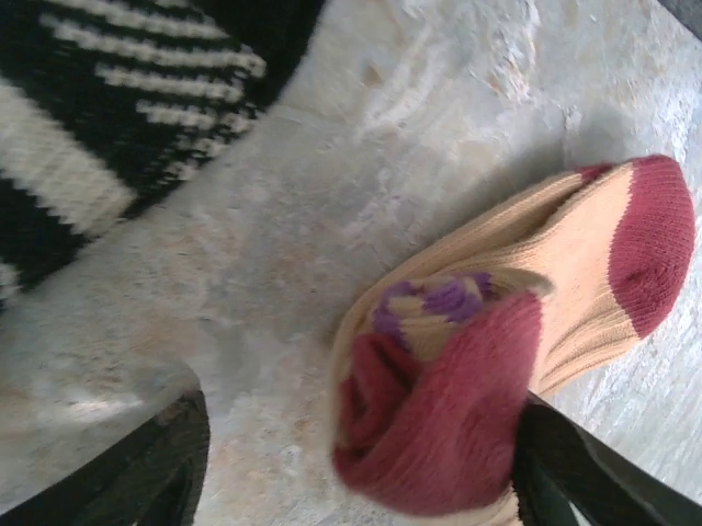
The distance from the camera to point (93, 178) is 6.6 cm.
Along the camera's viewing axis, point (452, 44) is 10.6 cm out.
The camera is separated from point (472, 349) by 7.9 cm.
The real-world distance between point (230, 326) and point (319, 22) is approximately 6.7 cm.
